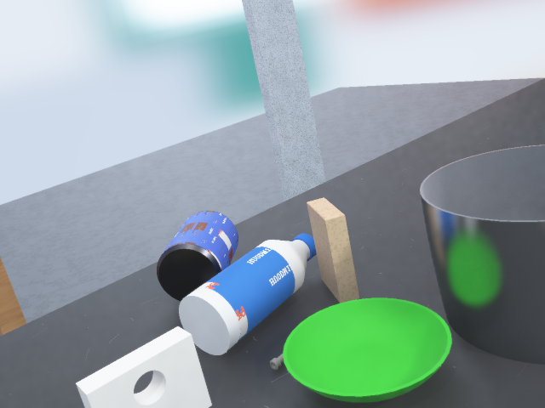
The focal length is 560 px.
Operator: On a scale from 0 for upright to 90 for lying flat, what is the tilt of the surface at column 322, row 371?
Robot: 68 deg
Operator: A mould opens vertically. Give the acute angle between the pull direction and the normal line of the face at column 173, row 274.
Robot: 90 deg
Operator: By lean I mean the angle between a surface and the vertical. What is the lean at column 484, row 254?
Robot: 2 deg
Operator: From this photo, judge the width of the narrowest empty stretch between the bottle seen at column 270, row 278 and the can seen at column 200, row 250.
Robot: 2.4 centimeters
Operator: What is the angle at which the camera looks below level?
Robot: 18 deg
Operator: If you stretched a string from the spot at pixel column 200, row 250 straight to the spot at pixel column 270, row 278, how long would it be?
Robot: 9.8 centimeters
